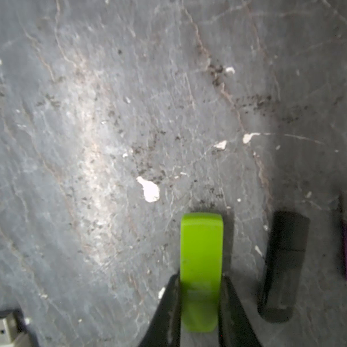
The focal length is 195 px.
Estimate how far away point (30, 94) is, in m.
0.083
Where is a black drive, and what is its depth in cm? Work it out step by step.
Position in the image: (284, 261)
Edge pixels: (273, 322), (293, 211)
Apparent size = sqrt((293 - 273)^2 + (322 - 211)^2) = 113 px
True size: about 5.4 cm
Depth = focal length * true size / apparent size = 195 * 5.4 / 113 = 9.3 cm
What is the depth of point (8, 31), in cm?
7.9
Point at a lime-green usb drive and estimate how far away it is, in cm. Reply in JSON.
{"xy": [201, 255], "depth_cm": 8.6}
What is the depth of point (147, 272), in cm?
9.9
